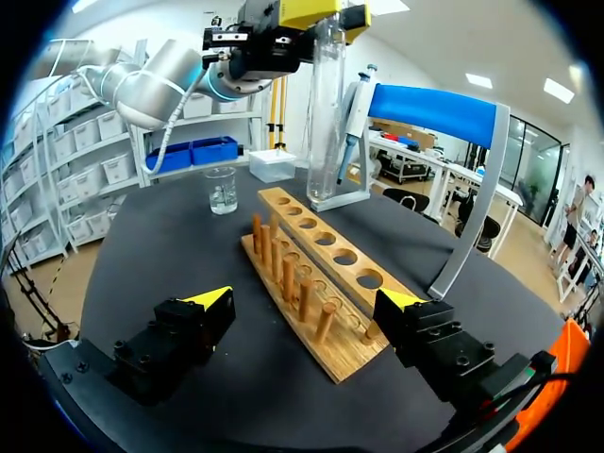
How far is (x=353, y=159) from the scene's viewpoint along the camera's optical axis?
312.0 centimetres

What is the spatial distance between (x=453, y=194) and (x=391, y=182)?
1.088 metres

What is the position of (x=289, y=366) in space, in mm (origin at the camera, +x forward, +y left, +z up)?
(149, 16, -137)

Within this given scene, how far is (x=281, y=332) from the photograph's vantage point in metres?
0.183

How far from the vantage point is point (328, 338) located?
0.166 meters

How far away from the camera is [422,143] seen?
9.125 feet

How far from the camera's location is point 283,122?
1.896 metres

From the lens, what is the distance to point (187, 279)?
0.228 meters

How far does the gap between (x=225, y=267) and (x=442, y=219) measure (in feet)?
8.484

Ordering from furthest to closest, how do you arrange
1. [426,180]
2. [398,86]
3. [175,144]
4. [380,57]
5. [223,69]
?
[426,180], [380,57], [175,144], [398,86], [223,69]

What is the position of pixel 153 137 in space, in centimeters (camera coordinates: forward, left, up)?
(151.0, 161.7, 88.0)

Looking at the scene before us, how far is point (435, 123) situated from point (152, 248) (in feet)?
1.600

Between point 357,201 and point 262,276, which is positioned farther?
point 357,201

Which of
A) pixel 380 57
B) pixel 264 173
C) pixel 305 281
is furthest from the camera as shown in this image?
pixel 380 57

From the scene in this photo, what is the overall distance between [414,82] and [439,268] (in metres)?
4.824

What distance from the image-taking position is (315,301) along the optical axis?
0.205m

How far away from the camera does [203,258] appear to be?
0.269 m

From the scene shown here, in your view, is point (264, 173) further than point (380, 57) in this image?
No

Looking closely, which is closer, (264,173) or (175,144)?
(264,173)

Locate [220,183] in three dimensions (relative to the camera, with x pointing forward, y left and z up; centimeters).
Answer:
(34.6, 16.1, 6.9)

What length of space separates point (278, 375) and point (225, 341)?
0.214ft

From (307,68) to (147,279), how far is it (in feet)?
8.995

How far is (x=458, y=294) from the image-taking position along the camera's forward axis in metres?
0.217
